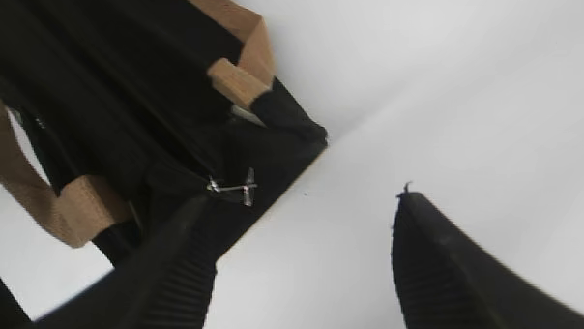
(1) What distance along the pointing axis separates the jaws from the black bag seen at (106, 75)? (in m)
Solution: 0.229 meters.
(2) For alignment with the black bag seen at (106, 75), what lateral step should the arm take? (in m)
Solution: 0.138 meters left.
